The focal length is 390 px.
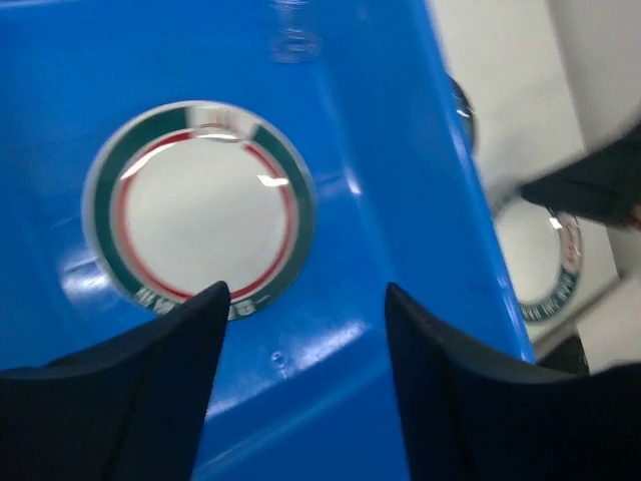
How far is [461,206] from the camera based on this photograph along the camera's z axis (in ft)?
1.120

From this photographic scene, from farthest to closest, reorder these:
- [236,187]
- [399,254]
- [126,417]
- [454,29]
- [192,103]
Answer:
[454,29], [399,254], [236,187], [192,103], [126,417]

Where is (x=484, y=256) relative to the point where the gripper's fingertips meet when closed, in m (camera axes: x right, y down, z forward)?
(0.148, -0.006, 0.192)

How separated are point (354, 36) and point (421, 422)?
36.9cm

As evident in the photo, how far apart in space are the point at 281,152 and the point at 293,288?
0.137m

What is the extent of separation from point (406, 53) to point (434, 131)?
0.229 feet

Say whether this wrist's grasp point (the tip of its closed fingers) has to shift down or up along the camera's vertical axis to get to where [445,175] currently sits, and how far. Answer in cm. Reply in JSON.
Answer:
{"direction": "up", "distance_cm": 7.6}

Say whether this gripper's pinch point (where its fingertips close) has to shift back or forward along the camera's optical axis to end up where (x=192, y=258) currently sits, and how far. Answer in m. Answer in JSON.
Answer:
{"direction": "forward", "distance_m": 0.209}

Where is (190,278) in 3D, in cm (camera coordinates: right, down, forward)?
(-11.8, 3.1, 35.7)

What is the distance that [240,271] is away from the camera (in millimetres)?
376

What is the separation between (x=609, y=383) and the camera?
0.036 meters

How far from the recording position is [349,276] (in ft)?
1.426

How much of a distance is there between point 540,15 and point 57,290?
0.724 metres

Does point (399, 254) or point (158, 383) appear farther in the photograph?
point (399, 254)

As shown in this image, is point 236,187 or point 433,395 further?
point 236,187

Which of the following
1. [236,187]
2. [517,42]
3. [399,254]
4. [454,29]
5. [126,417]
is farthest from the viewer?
[517,42]

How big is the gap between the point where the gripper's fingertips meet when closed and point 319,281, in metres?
0.271

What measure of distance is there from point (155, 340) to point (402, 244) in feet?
1.169

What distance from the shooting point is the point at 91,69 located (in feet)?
1.096

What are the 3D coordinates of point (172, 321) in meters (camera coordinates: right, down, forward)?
(-0.038, 0.020, 0.102)

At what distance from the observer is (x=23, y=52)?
0.314 meters

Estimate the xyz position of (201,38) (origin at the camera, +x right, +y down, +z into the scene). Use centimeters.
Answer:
(-11.4, -19.7, 37.4)

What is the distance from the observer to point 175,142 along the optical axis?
35.3 cm

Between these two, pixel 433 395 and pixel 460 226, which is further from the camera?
pixel 460 226

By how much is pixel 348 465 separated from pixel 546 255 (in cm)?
42.4

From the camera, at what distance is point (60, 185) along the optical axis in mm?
322

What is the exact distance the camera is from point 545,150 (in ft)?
1.924
